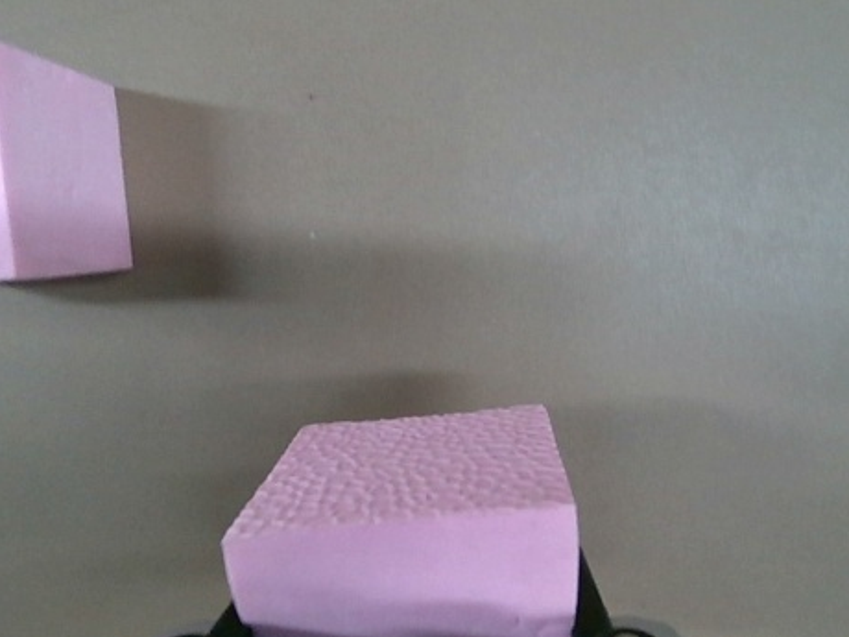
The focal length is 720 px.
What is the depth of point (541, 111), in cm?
23.5
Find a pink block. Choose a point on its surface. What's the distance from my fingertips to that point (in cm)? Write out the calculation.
Where the fingertips would meet: at (426, 573), depth ~ 16.4 cm
Pink block: at (401, 558), depth ~ 11.5 cm
Forward = object depth - fingertip depth = 11.5 - 16.4 = -4.9 cm
Right of the fingertips ~ -0.1 cm
Down from the fingertips ~ -2.0 cm
Total distance = sqrt(forward**2 + right**2 + down**2) = sqrt((-4.9)**2 + (-0.1)**2 + (-2.0)**2) = 5.3 cm
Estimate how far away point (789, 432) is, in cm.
24.2
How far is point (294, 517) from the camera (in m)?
0.120
